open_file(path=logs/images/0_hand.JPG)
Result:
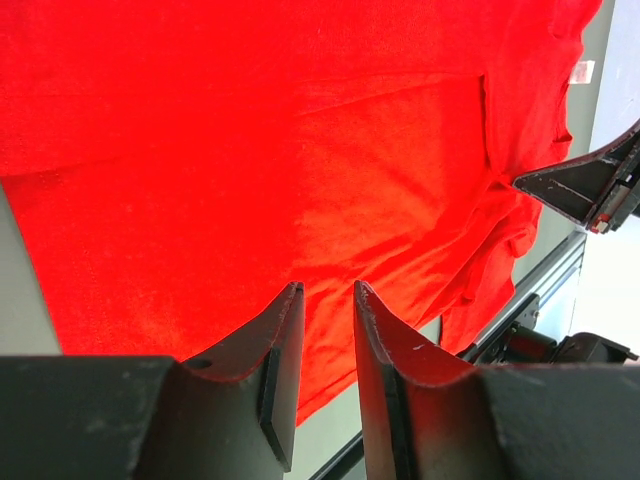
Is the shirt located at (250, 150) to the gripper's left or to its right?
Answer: Left.
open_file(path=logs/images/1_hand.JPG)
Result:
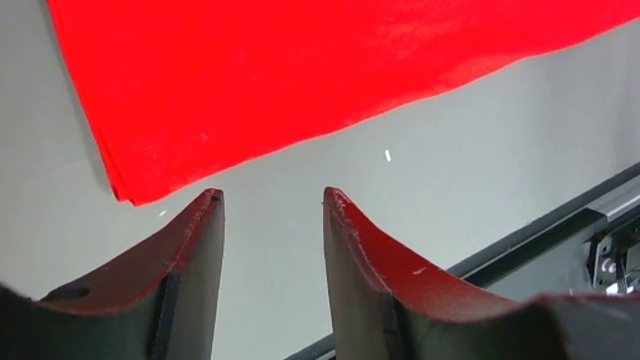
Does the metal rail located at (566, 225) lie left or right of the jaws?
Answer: Right.
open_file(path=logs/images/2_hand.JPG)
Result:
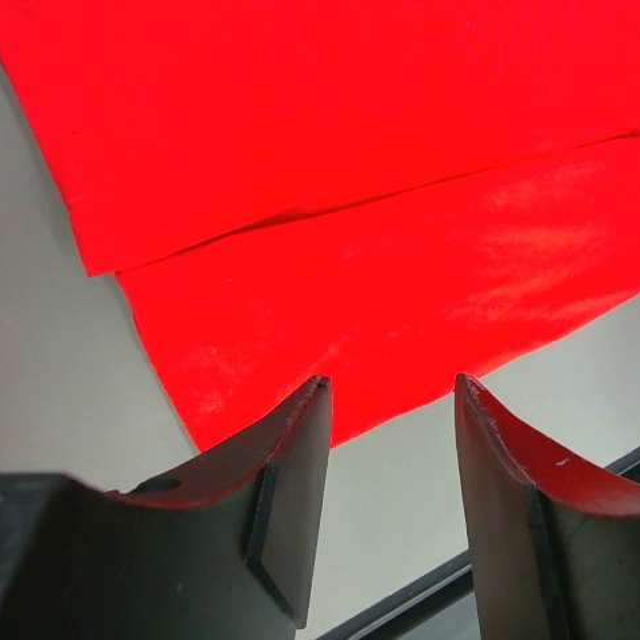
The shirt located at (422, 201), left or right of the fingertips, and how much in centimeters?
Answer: Right: 1.4cm.
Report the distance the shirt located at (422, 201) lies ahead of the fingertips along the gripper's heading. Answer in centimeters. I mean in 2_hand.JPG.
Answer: 12.8cm.
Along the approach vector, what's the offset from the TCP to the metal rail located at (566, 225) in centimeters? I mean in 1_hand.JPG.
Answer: 13.8cm.
